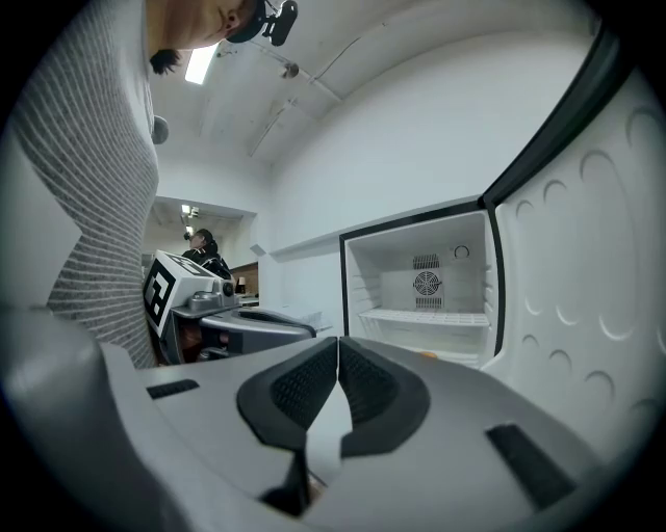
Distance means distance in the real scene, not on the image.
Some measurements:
dist pixel (271, 152) to pixel (231, 190) ... 923 mm
camera proximity pixel (428, 344) vs pixel (430, 233) ... pixel (430, 233)
depth at pixel (445, 238) ... 388 mm
viewer distance to pixel (271, 152) ... 2239 mm
closest to lens, pixel (376, 366) or pixel (312, 321) ... pixel (376, 366)
pixel (231, 190) z-depth ... 2111 mm
